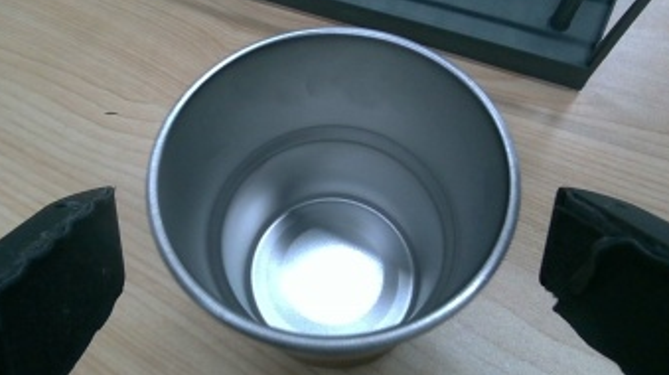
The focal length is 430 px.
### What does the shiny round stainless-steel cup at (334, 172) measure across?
Roughly 3.0 inches.

